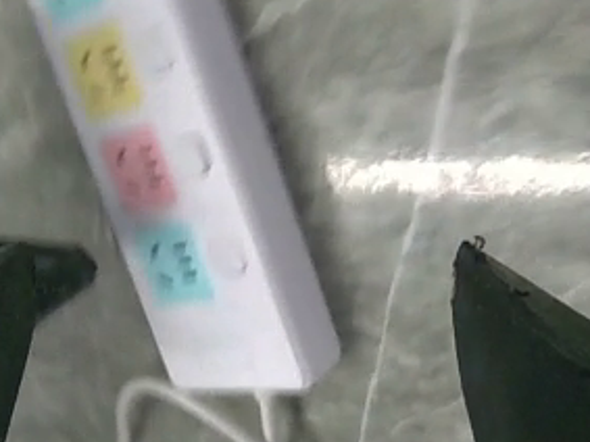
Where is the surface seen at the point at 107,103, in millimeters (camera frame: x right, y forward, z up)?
(-76, 330, 48)

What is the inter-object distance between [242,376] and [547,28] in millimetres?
183

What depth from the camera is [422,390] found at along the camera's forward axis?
1.105 feet

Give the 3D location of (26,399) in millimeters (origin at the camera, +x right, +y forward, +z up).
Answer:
(-165, 504, -109)

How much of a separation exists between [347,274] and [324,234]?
0.061 feet

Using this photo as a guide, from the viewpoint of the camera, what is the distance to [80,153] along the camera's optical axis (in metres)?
0.395

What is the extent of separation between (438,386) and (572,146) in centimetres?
11.5

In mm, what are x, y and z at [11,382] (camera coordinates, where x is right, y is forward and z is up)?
(-47, 136, -27)

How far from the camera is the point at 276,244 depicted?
32.1 centimetres

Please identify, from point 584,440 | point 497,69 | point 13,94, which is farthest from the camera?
point 13,94

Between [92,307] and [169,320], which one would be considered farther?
[92,307]

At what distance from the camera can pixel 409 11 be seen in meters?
0.278

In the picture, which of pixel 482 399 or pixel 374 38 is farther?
pixel 374 38

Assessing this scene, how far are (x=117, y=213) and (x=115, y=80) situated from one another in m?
0.060

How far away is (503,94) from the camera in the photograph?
272 mm

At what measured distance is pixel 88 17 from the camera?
31.7 cm

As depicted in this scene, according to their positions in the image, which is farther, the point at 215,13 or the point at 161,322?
the point at 161,322

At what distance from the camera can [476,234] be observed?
29.7cm

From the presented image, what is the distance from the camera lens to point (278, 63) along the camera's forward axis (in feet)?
1.032

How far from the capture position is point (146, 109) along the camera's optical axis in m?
0.318

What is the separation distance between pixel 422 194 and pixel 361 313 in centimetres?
6.3

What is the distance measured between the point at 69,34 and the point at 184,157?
0.072 meters

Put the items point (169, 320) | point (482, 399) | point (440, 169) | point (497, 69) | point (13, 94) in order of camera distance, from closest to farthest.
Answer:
point (482, 399)
point (497, 69)
point (440, 169)
point (169, 320)
point (13, 94)
